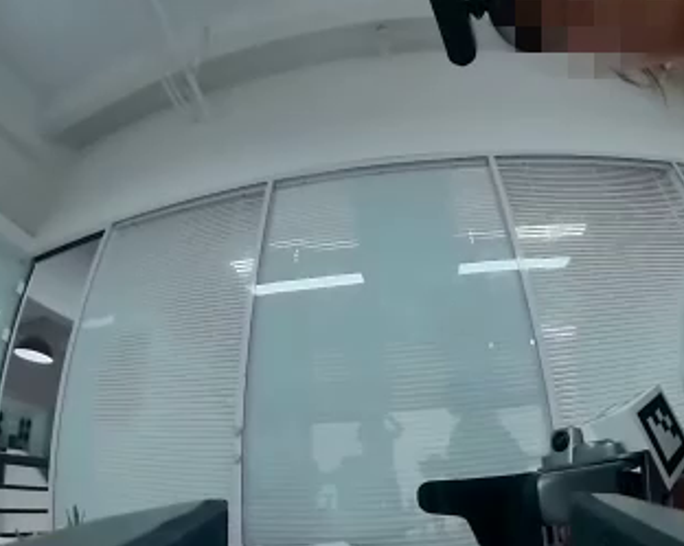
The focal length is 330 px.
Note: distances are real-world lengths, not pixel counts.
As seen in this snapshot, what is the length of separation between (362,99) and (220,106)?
1010mm

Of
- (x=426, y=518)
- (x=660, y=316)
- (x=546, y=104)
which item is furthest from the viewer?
(x=546, y=104)

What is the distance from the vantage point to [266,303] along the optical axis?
1343 mm

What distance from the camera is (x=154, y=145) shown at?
2.226 meters

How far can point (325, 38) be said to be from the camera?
2176 millimetres

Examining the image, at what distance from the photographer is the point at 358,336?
1.167 m

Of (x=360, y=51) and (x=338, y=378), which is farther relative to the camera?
(x=360, y=51)

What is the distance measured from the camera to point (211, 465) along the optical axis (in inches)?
41.69

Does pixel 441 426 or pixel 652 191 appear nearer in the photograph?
pixel 441 426

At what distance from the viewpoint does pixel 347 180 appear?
1.590 m

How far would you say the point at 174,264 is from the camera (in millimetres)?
1623

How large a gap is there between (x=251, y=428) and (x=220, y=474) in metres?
0.204

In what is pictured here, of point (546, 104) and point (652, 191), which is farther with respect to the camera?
point (546, 104)

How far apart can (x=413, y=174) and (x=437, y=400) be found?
3.377 feet

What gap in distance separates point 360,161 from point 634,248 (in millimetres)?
1307

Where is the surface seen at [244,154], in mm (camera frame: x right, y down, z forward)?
(-547, -661, 1868)

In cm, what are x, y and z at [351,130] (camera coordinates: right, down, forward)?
(3.5, -76.1, 176.2)

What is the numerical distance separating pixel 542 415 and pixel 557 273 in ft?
1.852

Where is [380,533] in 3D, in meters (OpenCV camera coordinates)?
(0.085, 0.788, 0.807)

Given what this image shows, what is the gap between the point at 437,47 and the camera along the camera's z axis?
2.084 metres

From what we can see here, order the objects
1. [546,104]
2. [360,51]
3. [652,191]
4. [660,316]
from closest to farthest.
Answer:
1. [660,316]
2. [652,191]
3. [546,104]
4. [360,51]

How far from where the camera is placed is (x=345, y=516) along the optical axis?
86.3cm

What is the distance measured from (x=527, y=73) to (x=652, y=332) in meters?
1.743
